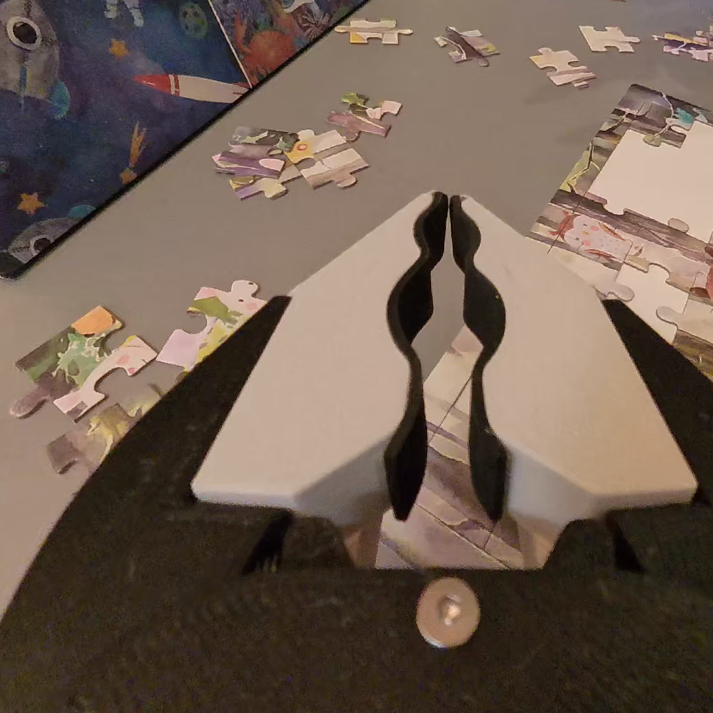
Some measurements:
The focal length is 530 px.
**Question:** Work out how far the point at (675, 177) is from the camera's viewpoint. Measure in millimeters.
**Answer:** 243

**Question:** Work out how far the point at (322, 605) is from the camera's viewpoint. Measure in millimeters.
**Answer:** 58

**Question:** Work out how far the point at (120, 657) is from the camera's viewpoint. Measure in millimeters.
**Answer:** 58

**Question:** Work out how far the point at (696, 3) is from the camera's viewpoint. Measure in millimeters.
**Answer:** 336

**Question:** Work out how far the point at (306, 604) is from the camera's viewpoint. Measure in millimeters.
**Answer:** 58

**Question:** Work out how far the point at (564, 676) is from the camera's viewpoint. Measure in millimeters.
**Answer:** 50

